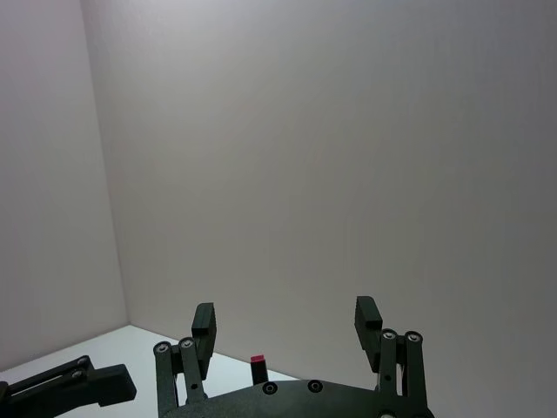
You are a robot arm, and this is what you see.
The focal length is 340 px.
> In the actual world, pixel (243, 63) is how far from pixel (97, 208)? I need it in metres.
Around 0.50 metres.
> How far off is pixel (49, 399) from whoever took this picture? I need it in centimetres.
It's about 17 centimetres away.
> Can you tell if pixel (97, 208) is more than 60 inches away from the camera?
No
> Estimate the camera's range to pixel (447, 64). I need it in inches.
I'd estimate 14 inches.
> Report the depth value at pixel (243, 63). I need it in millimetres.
Estimated at 526 millimetres.
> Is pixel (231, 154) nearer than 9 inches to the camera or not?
No
